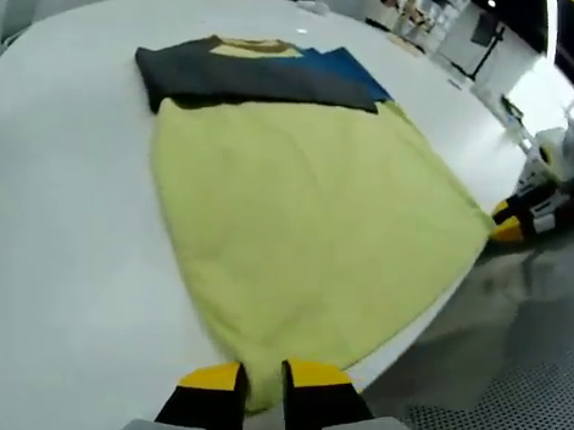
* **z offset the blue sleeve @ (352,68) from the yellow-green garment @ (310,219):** 197 mm.
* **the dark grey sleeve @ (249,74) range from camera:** 265 mm.
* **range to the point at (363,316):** 152 mm.
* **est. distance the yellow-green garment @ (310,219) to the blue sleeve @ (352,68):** 334 mm.
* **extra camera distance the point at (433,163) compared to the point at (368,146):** 44 mm.
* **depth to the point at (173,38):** 308 mm.
